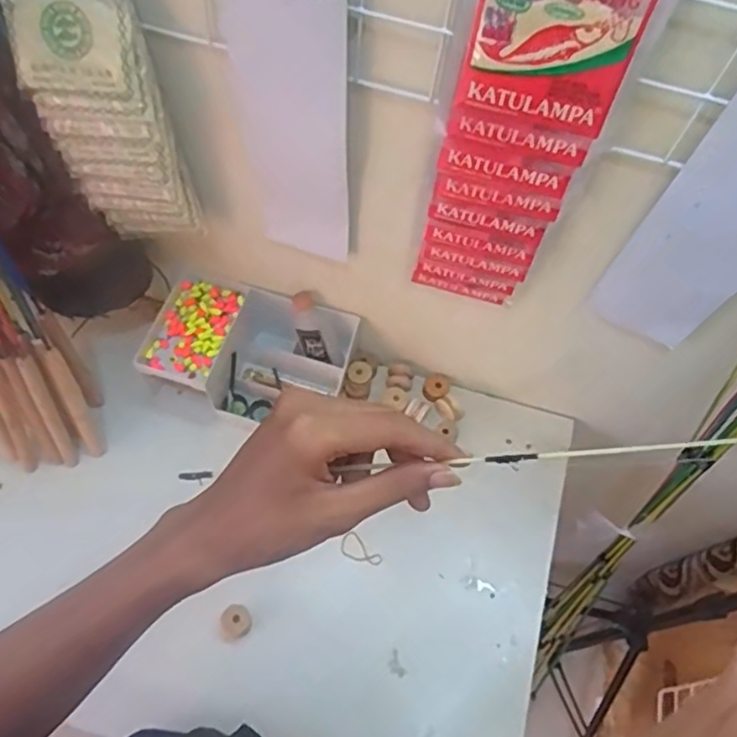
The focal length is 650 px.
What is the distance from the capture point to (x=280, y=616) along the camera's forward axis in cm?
72.7

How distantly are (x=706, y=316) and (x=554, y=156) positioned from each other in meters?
0.238

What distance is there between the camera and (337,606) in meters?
0.734

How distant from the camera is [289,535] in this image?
32.6 cm

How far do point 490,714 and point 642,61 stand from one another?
62.1 cm

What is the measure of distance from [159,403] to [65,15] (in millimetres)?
485

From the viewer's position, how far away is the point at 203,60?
52.2 cm

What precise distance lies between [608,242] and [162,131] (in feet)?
1.288

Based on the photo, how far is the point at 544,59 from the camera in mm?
411

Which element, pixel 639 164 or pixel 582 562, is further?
pixel 582 562

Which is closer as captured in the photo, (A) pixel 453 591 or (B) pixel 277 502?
(B) pixel 277 502

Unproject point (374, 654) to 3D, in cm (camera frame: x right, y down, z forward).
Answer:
(0.7, 31.1, 71.2)

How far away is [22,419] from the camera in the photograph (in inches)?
27.38

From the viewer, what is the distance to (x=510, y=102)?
43.7 cm

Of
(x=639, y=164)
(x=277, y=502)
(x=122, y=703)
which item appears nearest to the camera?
(x=277, y=502)

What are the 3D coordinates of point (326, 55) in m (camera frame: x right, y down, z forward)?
(-0.029, -0.221, 0.463)

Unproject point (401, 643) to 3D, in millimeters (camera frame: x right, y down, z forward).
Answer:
(36, 301, 717)

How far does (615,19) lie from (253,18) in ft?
0.795

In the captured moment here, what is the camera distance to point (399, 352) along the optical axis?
32.40 inches

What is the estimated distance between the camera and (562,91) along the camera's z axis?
42.3 cm

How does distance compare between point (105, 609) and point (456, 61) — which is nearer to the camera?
point (105, 609)

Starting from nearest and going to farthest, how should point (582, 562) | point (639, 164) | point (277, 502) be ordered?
point (277, 502) < point (639, 164) < point (582, 562)

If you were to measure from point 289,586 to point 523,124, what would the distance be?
21.34 inches
